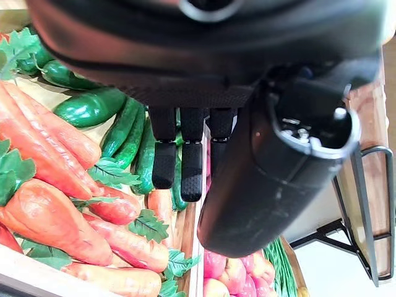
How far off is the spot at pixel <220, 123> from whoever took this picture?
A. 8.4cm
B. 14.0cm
B
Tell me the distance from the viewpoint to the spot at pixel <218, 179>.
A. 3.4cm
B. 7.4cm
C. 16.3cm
B
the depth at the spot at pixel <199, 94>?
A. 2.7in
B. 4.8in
A
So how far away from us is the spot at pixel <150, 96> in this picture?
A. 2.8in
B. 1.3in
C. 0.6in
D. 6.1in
A
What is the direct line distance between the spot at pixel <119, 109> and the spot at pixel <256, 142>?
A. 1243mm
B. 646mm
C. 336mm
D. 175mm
C
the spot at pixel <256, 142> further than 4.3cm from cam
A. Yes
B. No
A
